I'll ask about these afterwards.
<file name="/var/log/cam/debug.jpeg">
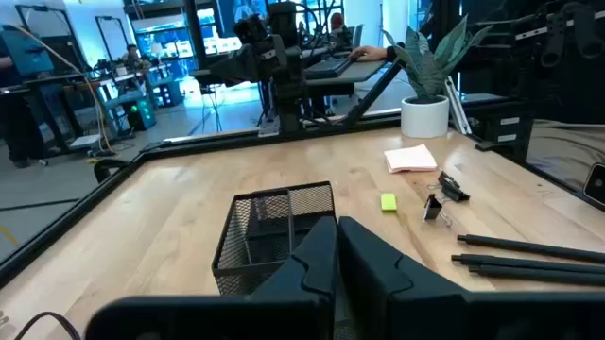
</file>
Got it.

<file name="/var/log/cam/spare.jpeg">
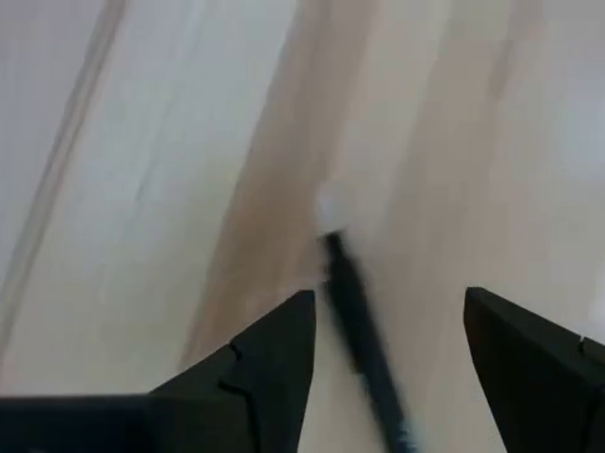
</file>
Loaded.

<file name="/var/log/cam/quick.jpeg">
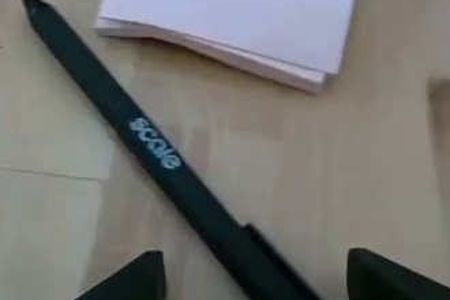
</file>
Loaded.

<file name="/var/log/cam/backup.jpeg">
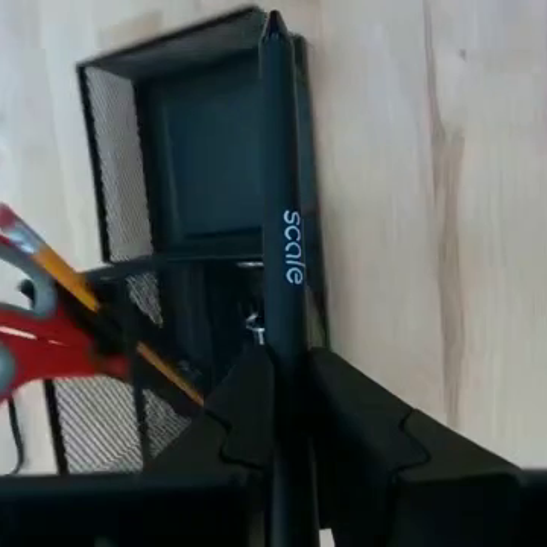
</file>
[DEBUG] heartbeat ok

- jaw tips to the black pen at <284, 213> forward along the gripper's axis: 0.6 cm
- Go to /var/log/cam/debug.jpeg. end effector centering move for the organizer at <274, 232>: 4.0 cm left and 9.8 cm down
